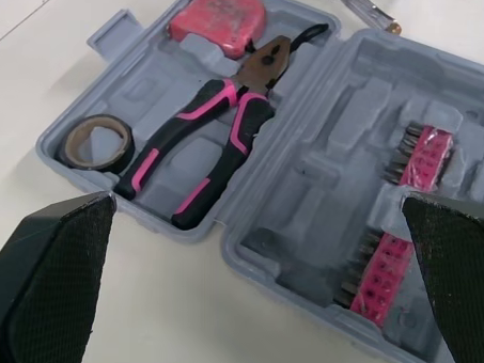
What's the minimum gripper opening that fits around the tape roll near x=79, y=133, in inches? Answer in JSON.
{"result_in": 1.8}
